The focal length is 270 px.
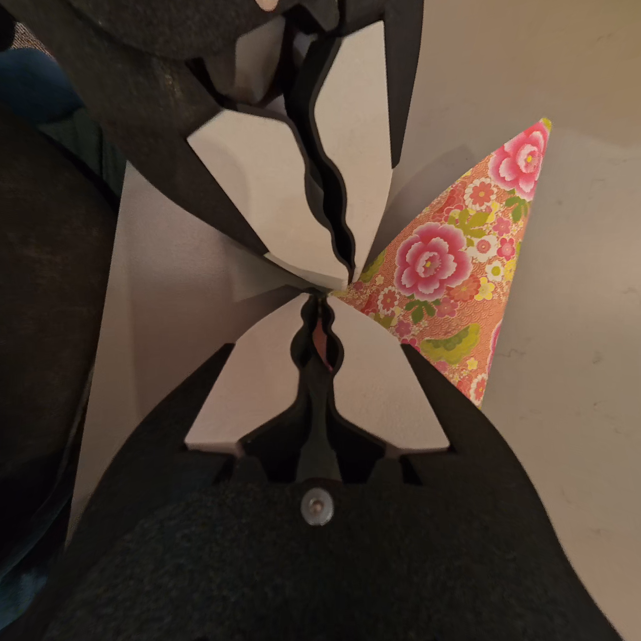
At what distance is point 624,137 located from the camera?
16.3 centimetres

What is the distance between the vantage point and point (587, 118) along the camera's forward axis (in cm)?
16.2

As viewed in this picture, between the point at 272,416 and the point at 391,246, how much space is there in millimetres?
100

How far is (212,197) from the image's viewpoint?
0.255ft

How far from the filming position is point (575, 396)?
0.516 feet

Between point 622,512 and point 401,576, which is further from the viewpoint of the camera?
point 622,512

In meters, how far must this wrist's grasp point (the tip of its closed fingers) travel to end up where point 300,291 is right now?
0.012

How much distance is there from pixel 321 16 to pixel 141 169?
5.8 centimetres

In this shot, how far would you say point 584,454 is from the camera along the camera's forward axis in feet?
0.515

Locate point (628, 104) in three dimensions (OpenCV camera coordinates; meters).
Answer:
(0.188, -0.132, 0.164)

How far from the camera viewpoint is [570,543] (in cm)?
15.5

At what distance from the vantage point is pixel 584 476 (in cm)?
15.7

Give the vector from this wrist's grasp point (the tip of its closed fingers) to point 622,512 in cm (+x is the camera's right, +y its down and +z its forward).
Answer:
(17.8, 12.4, 1.5)

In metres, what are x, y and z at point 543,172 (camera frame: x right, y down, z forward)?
(0.131, -0.087, 0.159)

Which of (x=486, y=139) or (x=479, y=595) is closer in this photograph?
(x=479, y=595)

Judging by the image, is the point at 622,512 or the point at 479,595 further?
the point at 622,512

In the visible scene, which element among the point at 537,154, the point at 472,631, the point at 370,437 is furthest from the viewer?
the point at 537,154

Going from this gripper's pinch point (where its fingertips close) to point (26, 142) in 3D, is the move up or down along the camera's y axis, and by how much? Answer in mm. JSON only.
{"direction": "up", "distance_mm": 94}

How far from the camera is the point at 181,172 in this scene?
7.1 centimetres

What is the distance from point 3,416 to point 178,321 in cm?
12.0

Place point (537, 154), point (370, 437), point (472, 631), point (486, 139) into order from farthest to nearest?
point (486, 139) → point (537, 154) → point (370, 437) → point (472, 631)

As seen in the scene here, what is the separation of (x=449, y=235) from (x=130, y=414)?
0.573 feet

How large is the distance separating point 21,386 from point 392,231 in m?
0.231

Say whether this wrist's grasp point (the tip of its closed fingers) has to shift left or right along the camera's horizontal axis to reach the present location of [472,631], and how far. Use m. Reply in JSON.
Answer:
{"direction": "right", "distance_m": 0.021}

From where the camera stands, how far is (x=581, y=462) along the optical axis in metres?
0.157

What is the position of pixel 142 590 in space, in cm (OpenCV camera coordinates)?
(-2.6, 4.0, 4.0)

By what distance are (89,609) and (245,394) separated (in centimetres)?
4.4
